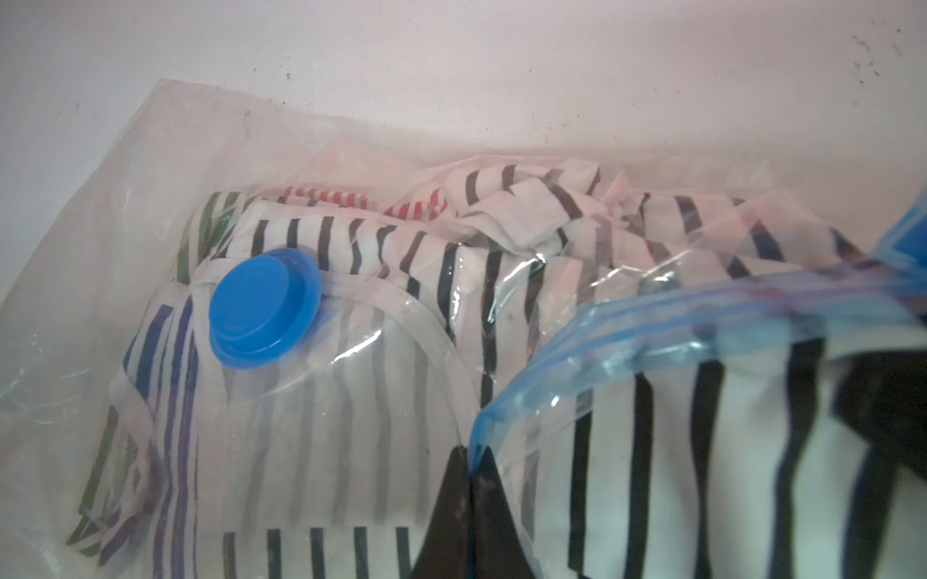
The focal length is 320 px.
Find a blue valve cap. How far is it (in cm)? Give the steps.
Position in the image: (263, 305)
Edge pixels: (246, 260), (284, 354)
Size in the image = √((284 - 246)² + (354 - 260)²) = 101 px
Real size ≈ 4.3 cm
Depth = focal length · real size / size in the image = 320 · 4.3 / 101 = 13.6 cm
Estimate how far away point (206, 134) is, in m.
0.243
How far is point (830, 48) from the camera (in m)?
0.261
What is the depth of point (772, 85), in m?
0.251
